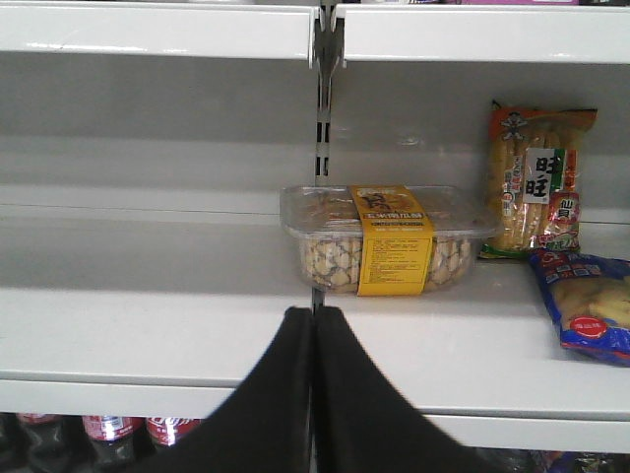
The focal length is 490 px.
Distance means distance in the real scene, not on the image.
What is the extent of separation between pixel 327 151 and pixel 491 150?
221 millimetres

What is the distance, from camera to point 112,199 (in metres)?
0.734

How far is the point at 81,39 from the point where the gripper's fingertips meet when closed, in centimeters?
28.1

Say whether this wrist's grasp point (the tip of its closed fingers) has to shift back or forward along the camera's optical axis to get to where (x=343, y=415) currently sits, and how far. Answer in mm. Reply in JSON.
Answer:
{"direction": "back", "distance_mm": 48}

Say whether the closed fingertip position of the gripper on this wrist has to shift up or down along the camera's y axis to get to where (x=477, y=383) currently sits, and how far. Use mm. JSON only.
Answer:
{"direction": "down", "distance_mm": 109}

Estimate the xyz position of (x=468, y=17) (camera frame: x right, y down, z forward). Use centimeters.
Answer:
(8.6, -11.7, 27.7)

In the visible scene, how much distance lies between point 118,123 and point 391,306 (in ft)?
1.501

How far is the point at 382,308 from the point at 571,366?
0.600ft

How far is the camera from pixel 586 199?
702 millimetres

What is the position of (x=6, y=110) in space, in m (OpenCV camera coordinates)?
(-0.437, -0.158, 0.686)

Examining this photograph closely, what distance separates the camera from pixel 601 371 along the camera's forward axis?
1.430ft

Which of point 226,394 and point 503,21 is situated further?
point 226,394

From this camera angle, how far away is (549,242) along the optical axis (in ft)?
2.042

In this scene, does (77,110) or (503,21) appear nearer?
(503,21)

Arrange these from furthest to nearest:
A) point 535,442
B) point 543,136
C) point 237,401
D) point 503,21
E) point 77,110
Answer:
1. point 77,110
2. point 543,136
3. point 535,442
4. point 503,21
5. point 237,401

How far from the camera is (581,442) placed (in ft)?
1.292

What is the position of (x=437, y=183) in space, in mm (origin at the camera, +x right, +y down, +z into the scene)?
(177, -57, 704)

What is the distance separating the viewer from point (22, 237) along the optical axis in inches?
26.73

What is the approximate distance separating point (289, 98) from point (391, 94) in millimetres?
137

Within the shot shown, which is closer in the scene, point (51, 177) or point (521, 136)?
point (521, 136)

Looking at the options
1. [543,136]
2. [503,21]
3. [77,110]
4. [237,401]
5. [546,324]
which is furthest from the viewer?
[77,110]

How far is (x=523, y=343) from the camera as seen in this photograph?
467mm

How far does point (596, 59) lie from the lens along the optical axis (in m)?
0.278

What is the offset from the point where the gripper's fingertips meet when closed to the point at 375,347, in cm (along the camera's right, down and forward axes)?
(5.7, 9.0, 34.7)

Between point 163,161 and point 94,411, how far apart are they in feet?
1.253

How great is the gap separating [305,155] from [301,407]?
0.633 meters

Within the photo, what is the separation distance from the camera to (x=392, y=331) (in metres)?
0.488
